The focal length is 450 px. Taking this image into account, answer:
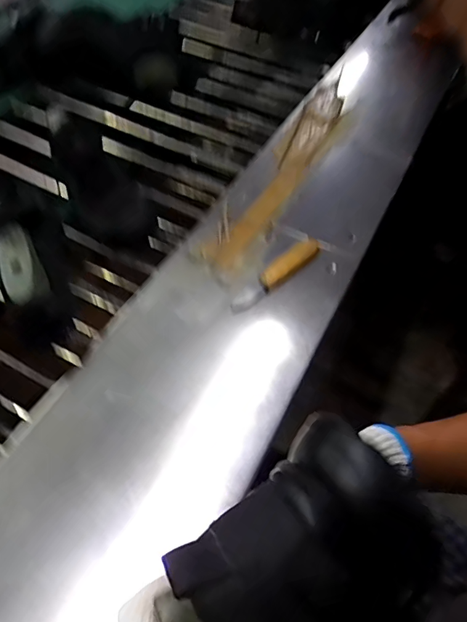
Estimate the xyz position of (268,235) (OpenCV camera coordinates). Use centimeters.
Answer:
(5.2, -11.0, 65.7)

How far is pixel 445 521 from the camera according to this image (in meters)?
0.551

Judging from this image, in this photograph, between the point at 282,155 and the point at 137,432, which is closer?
the point at 137,432

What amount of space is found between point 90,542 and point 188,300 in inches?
11.53

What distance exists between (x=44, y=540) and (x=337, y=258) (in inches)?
19.36

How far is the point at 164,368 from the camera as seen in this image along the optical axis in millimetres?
530

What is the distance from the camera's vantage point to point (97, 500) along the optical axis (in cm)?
45.0

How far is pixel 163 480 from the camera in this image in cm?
45.5

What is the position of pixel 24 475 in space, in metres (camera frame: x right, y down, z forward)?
(-0.211, 0.166, 0.456)

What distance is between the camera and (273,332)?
21.95 inches

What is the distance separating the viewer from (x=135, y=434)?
481mm

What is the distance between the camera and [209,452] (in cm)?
46.9

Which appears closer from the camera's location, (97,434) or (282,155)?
(97,434)

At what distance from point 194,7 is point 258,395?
1.138m

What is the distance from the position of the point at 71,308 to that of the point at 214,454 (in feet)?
0.833

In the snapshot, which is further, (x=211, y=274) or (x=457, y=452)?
(x=211, y=274)

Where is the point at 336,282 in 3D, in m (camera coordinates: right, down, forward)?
(0.144, -0.040, 0.631)

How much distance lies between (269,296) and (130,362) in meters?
0.195

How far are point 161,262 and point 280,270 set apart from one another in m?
0.181

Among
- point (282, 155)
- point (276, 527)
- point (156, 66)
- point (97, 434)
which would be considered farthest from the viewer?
point (156, 66)

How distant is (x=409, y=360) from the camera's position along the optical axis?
4.533 ft

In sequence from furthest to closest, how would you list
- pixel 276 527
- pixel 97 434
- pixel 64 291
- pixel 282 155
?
pixel 282 155
pixel 64 291
pixel 97 434
pixel 276 527

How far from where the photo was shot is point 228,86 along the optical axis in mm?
975
